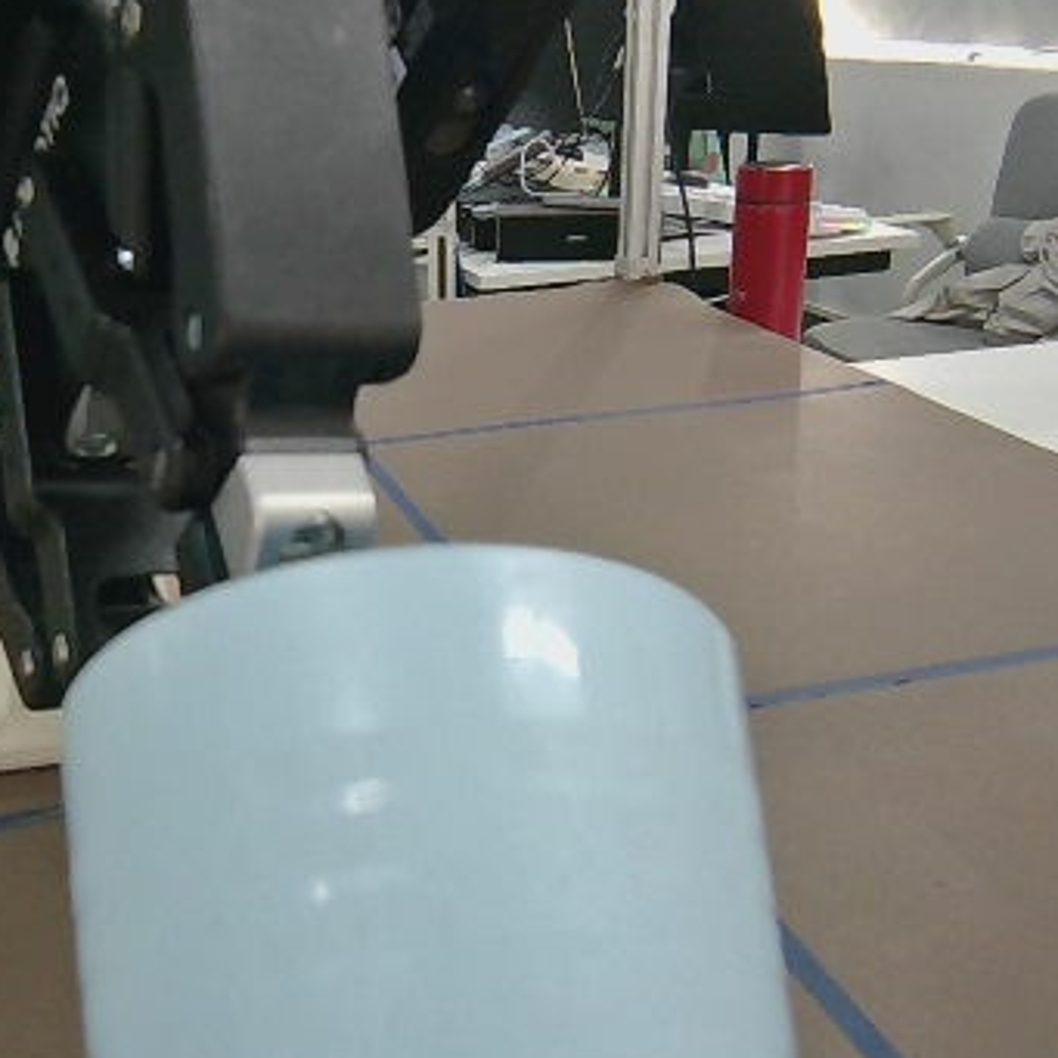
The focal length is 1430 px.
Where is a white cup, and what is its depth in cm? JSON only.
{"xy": [429, 916], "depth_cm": 11.6}
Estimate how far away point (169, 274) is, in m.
0.19
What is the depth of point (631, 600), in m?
0.13
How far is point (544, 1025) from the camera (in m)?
0.12
